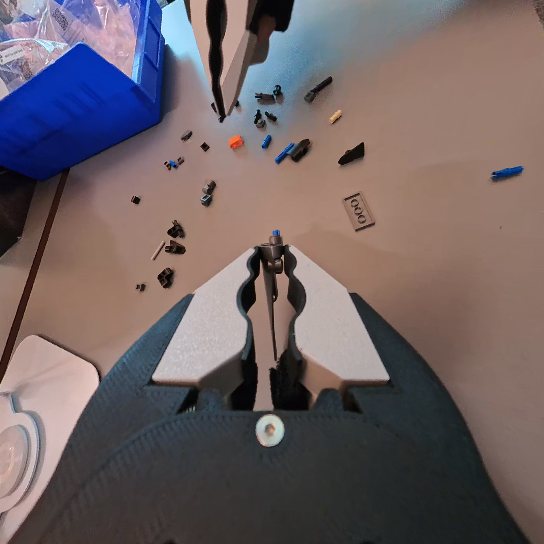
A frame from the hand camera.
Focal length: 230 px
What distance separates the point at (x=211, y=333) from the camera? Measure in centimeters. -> Close to 7.6 cm.
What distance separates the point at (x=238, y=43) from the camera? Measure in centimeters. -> Close to 18.4 cm.
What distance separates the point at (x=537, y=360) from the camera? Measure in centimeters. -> Close to 13.0 cm.
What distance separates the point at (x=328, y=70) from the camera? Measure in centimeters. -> Close to 24.2 cm.
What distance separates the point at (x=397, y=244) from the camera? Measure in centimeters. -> Close to 17.2 cm.
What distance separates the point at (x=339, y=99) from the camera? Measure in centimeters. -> Close to 22.7 cm.
